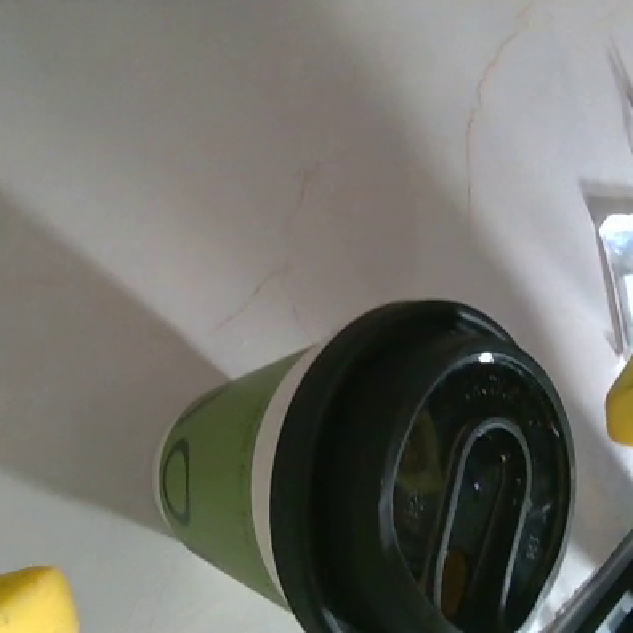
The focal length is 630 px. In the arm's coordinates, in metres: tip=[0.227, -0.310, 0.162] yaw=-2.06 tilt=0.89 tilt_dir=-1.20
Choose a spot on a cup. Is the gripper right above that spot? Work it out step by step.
Cup: at (241, 476)
Spot straight below the gripper: (88, 535)
Offset right in the picture ~ 0.009 m
Offset up in the picture ~ 0.019 m
Picture right, in the arm's axes = (cos(yaw), sin(yaw)) = (cos(-2.06), sin(-2.06)) = (-0.470, -0.883)
Picture up, in the arm's axes = (-sin(yaw), cos(yaw)) = (0.883, -0.470)
Move = offset right * picture right + offset up * picture up = 0.009 * (-0.470, -0.883) + 0.019 * (0.883, -0.470) = (0.013, -0.017) m
Target = tip + move = (0.227, -0.310) + (0.013, -0.017) = (0.240, -0.327) m
Length of the move = sqrt(0.013**2 + (-0.017)**2) = 0.021 m
Lined up (within 0.02 m)? 0.021 >= 0.02, so no
